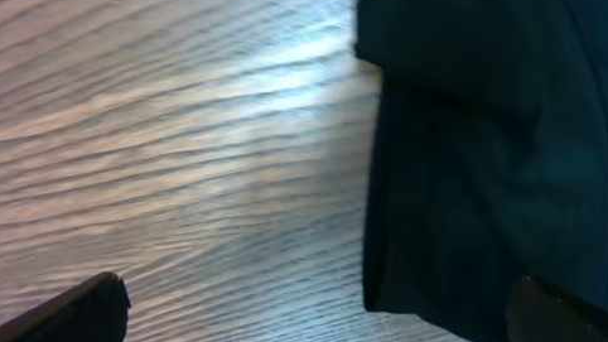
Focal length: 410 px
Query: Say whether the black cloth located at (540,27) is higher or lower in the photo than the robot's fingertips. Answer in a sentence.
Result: The black cloth located at (540,27) is higher in the photo.
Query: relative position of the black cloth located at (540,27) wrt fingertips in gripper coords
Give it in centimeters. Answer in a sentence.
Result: Using the gripper's own axes, the move from the fingertips to the black cloth is 8.1 centimeters right, 4.9 centimeters up and 8.2 centimeters forward.
